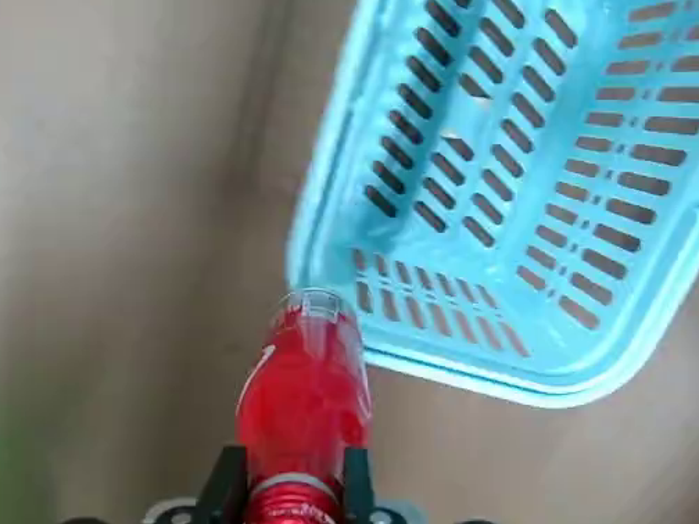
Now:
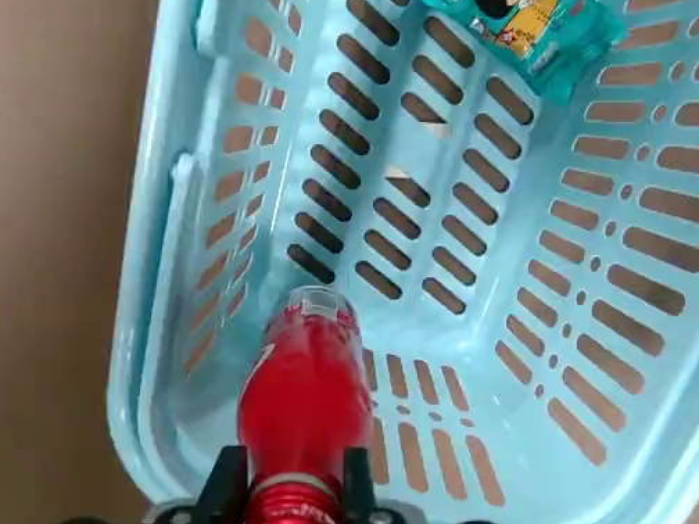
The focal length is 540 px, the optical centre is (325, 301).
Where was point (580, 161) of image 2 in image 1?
[588, 129]
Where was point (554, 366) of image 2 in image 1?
[562, 274]
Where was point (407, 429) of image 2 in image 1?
[457, 313]
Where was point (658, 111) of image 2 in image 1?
[645, 93]
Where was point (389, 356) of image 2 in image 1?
[437, 274]
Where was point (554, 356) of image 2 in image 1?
[563, 267]
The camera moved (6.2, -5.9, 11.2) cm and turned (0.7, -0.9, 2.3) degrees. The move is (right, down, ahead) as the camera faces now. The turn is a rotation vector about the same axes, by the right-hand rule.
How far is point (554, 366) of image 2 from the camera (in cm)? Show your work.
Match in image 1: (562, 274)
Lens distortion: small
With the camera's turn undone = (562, 274) rotated by (-0.7, 0.9, -2.3) degrees = (571, 271)
Parallax in y = 271 - 366 = -95 px
Pixels from centre = 271 - 301 = -30 px
Depth = (focal length * move down - pixels from centre * move ahead) / parallax = (540 * (-5.9) - (-30) * 11.2) / (-95) = (-3186 - (-336)) / (-95) = -2850 / (-95) = 30.0 cm
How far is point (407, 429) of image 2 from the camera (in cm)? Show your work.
Match in image 1: (457, 313)
Lens distortion: small
With the camera's turn undone = (457, 313) rotated by (-0.7, 0.9, -2.3) degrees = (467, 314)
Parallax in y = 314 - 429 = -115 px
Pixels from centre = 314 - 301 = 13 px
Depth = (focal length * move down - pixels from centre * move ahead) / parallax = (540 * (-5.9) - 13 * 11.2) / (-115) = (-3186 - 145.6) / (-115) = -3331.6 / (-115) = 29.0 cm
